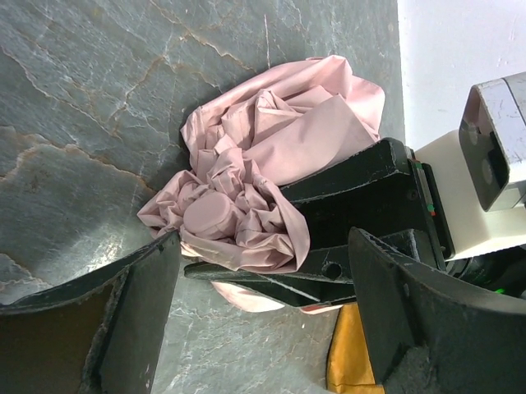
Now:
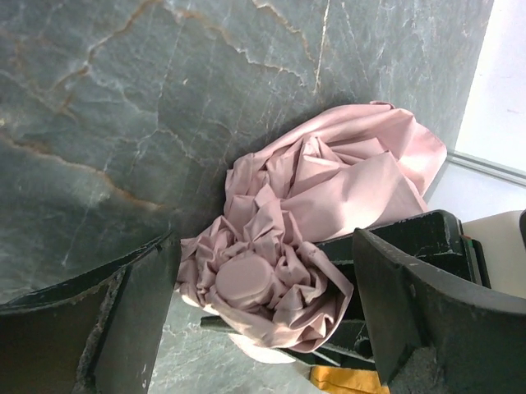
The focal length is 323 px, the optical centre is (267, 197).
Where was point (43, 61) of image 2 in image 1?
[102, 103]
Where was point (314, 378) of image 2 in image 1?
[331, 384]
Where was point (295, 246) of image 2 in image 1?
moved
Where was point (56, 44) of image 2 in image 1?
[109, 93]
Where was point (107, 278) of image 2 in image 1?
on the gripper
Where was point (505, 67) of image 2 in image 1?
[425, 76]
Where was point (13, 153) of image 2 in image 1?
[89, 164]
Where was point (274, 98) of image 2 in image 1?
hidden
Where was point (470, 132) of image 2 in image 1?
[415, 135]
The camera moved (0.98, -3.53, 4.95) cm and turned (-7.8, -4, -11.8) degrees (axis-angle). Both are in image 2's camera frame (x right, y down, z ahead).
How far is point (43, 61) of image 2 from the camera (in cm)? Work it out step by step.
Same point in image 1: (102, 103)
Lens distortion: small
With the camera's turn undone = (102, 103) rotated by (7.8, 4, 11.8) degrees = (148, 26)
Shift in x = 148 − 43 = 105 px
Pixels from centre = 148 − 267 = -119 px
Depth = (focal length × move right − pixels from centre × move ahead) / shift = (323 × 0.98 − (-119) × 4.95) / 105 = (316.54 − (-589.05)) / 105 = 905.59 / 105 = 8.6 cm
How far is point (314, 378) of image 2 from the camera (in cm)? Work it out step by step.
Same point in image 1: (331, 384)
Lens distortion: small
With the camera's turn undone = (331, 384) rotated by (7.8, 4, 11.8) degrees = (316, 342)
Shift in y = 342 − 378 = -36 px
Pixels from centre = 342 − 197 = 145 px
Depth = (focal length × move down − pixels from centre × move ahead) / shift = (323 × (-3.53) − 145 × 4.95) / (-36) = (-1140.19 − 717.75) / (-36) = -1857.94 / (-36) = 51.6 cm
